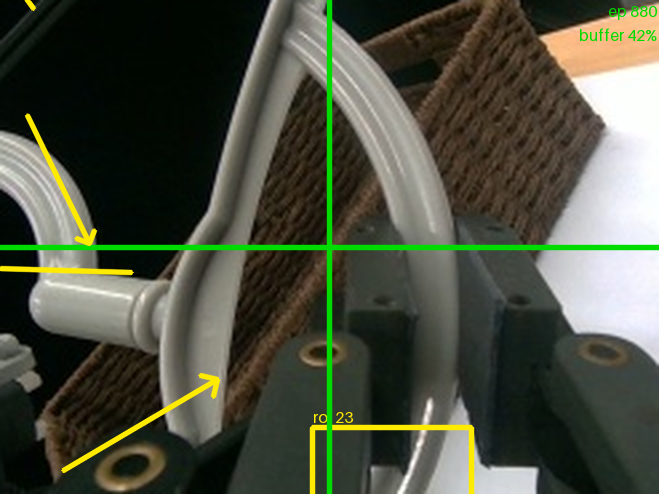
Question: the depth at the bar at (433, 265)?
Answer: 0.092 m

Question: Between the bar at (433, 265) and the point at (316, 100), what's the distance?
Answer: 0.482 m

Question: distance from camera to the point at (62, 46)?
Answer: 0.745 m

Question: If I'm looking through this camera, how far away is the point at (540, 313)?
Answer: 0.073 m

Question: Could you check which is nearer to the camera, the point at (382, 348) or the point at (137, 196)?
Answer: the point at (382, 348)

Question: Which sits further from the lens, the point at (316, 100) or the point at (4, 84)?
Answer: the point at (4, 84)

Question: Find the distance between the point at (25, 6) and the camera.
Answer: 0.763 m

